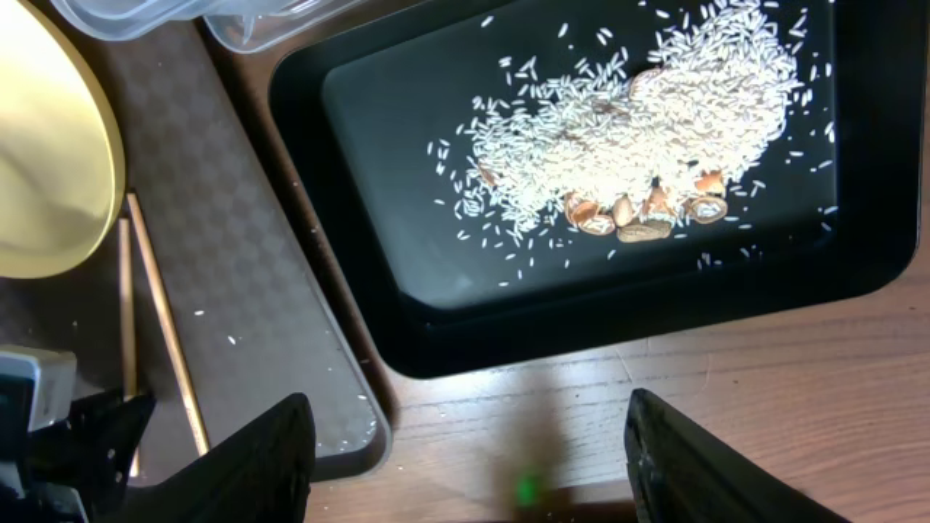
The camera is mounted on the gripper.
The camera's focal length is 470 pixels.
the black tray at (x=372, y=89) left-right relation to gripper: left
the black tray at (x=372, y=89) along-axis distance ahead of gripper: 19.4 centimetres
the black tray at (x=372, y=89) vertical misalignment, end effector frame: up by 5.0 centimetres
